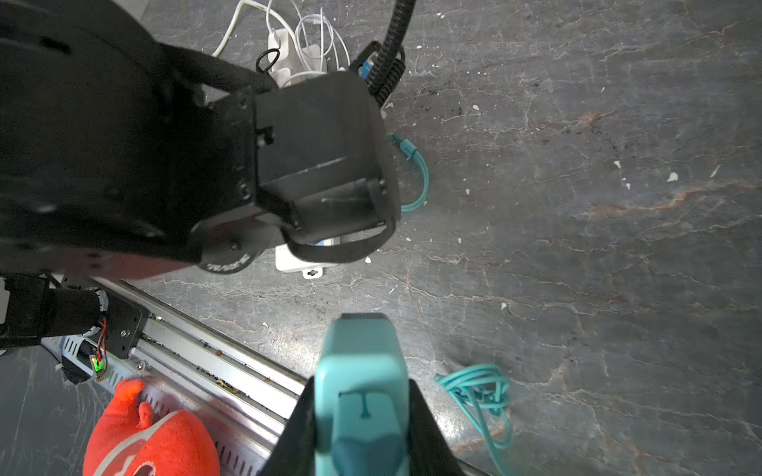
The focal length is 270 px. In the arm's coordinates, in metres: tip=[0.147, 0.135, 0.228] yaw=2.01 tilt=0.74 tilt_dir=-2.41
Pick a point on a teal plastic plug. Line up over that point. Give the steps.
Teal plastic plug: pixel (359, 363)
Going straight down, the gripper lands at: (361, 390)
Offset right in the picture: about 0.006 m
Offset up in the picture: about 0.013 m
Picture right, in the arm's axes = (cos(yaw), sin(yaw)) = (cos(2.01), sin(2.01)) = (-0.425, 0.905)
Picture up, in the arm's axes = (-sin(yaw), cos(yaw)) = (-0.905, -0.425)
Move = offset right * picture right + offset up * picture up = 0.006 * (-0.425, 0.905) + 0.013 * (-0.905, -0.425) = (-0.014, 0.000) m
New position = tip + move = (0.147, 0.135) + (-0.014, 0.000) = (0.133, 0.135) m
Distance to move = sqrt((-0.014)^2 + 0.000^2) = 0.014 m
Lined up before moving (within 0.02 m)? 0.014 < 0.02, so yes
